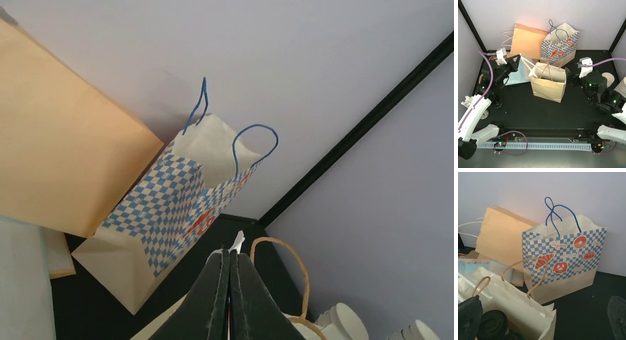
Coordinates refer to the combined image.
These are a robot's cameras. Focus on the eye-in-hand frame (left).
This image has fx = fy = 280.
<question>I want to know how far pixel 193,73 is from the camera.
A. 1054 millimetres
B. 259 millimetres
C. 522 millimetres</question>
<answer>C</answer>
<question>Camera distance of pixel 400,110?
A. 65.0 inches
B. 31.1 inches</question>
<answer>B</answer>
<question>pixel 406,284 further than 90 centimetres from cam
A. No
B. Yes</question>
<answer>A</answer>
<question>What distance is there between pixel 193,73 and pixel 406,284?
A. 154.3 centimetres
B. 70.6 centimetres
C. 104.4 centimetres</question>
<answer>B</answer>
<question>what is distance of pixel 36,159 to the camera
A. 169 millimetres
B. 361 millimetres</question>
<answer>B</answer>
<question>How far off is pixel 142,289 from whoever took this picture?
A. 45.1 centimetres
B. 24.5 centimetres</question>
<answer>A</answer>
